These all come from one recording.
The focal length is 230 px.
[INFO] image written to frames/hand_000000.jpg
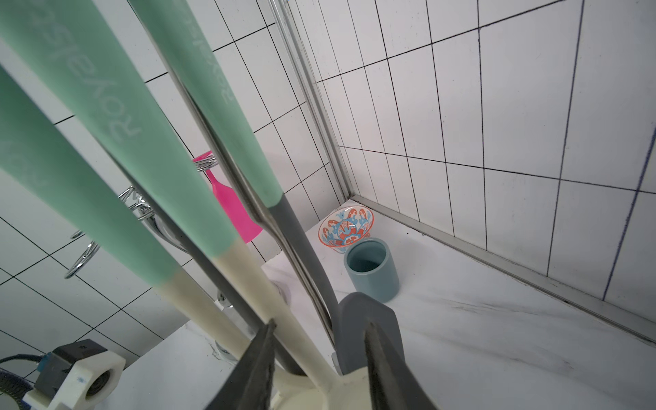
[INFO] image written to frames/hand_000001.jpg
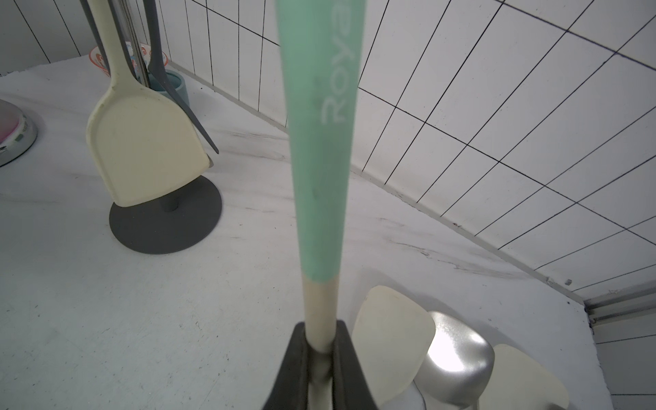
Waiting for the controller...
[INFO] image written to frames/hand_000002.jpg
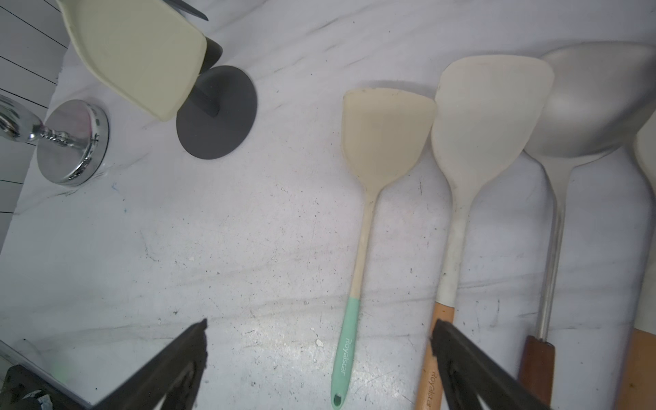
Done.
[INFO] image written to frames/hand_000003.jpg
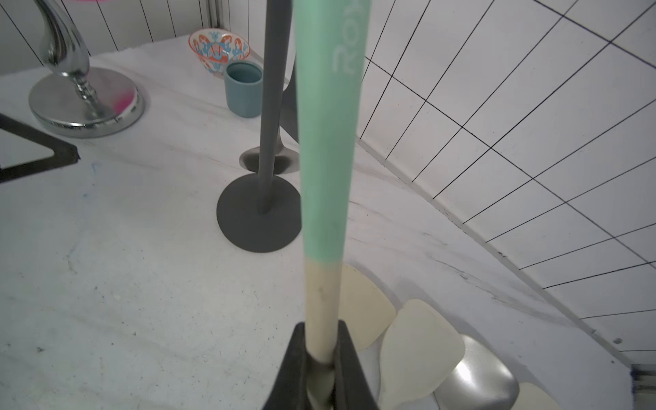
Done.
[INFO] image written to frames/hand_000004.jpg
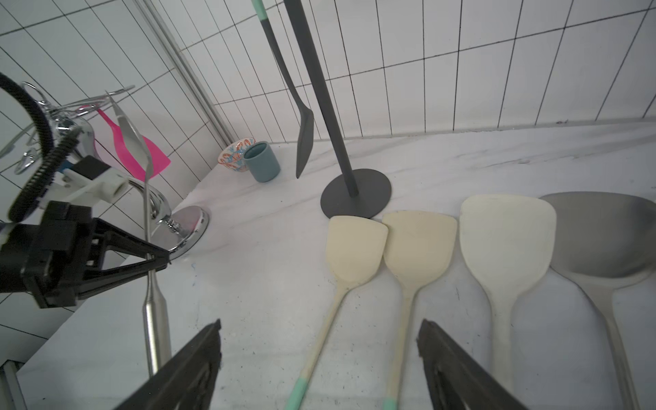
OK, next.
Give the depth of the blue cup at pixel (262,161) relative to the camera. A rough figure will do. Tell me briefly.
Around 55 centimetres.
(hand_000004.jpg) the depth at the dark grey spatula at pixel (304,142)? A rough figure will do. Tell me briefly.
About 37 centimetres.
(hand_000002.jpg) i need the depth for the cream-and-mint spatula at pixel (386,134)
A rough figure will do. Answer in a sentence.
It's roughly 25 centimetres from the lens.
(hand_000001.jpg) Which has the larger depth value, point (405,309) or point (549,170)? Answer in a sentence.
Point (549,170) sits farther back.
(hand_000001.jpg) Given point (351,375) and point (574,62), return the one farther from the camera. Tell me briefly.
point (574,62)
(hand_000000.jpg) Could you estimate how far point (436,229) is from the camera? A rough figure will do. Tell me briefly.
Estimated at 46 centimetres.
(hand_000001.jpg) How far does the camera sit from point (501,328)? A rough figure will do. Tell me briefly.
Depth: 36 centimetres.
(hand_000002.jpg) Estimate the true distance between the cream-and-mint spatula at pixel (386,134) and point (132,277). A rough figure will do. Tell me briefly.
Close to 41 centimetres.
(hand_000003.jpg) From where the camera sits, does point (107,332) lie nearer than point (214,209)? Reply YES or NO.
YES
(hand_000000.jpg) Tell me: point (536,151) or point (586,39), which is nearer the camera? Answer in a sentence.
I'd say point (586,39).
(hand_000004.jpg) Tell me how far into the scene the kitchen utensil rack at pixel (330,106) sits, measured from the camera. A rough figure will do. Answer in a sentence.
It's about 34 centimetres away.
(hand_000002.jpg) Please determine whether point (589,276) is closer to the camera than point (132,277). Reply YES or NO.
YES
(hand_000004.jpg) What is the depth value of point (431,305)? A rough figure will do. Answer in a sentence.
It's 28 centimetres away.
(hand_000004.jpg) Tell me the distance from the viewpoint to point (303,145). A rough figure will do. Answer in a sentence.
I'd say 37 centimetres.
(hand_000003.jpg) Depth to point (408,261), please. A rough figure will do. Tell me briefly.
Roughly 40 centimetres.
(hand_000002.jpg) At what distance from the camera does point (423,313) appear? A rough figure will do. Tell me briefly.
Roughly 24 centimetres from the viewpoint.
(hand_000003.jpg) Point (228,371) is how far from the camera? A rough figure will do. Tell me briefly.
Close to 27 centimetres.
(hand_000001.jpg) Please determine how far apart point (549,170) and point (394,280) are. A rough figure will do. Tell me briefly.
28 centimetres
